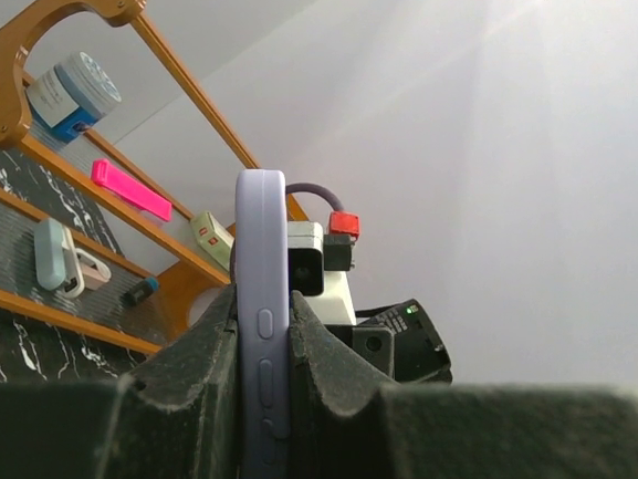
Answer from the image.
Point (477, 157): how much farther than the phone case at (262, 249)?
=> Looks like 697 millimetres.
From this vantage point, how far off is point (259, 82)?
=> About 880 millimetres.
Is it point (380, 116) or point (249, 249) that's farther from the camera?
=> Point (380, 116) lies farther out.
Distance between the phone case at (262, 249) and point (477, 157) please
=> It comes to 759 millimetres.
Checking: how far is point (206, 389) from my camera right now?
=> That's 70 millimetres.
